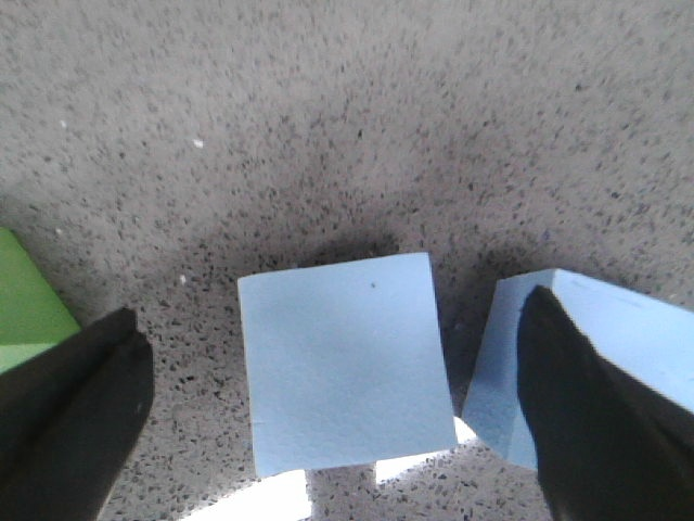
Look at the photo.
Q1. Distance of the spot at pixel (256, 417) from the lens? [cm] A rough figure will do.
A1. The depth is 15 cm.

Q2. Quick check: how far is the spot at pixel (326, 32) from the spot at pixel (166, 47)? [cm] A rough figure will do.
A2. About 7 cm, straight-line.

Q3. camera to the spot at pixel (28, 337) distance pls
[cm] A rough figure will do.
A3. It's roughly 18 cm from the lens.

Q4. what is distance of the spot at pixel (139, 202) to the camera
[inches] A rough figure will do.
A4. Around 9 in.

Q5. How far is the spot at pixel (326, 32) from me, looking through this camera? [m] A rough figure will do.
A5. That's 0.24 m.

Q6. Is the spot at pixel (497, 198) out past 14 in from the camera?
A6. no

